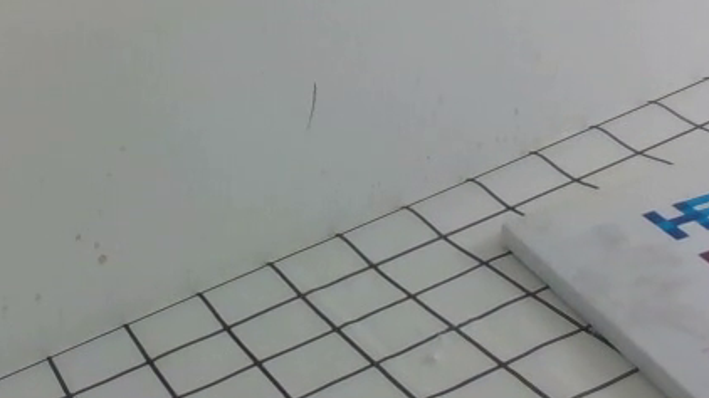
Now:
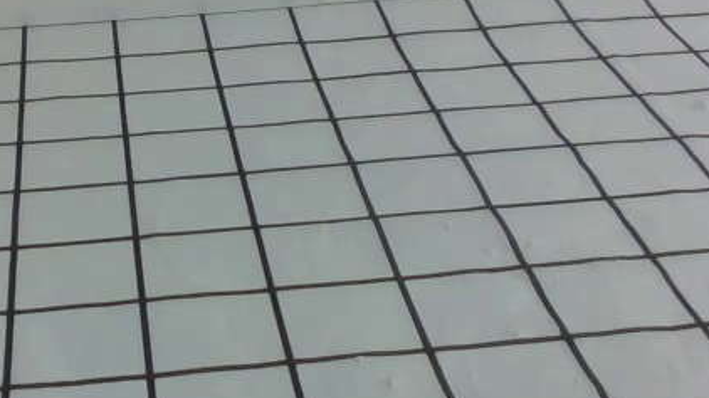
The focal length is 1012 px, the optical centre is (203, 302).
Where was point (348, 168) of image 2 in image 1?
out of view
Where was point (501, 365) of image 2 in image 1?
out of view
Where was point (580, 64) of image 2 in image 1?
[319, 340]
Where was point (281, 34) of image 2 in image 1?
[49, 391]
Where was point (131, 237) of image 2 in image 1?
out of view
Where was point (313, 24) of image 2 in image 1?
[75, 369]
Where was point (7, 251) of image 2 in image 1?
out of view
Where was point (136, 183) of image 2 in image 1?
out of view
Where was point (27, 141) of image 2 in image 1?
out of view
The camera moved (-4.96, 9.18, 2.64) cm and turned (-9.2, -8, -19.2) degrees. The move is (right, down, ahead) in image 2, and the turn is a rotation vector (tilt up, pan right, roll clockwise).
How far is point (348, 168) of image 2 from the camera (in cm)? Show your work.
Same point in image 1: out of view, so can't triangulate
Estimated depth ≈ 47.1 cm
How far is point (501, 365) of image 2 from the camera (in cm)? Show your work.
Same point in image 1: out of view, so can't triangulate
Estimated depth ≈ 36.6 cm
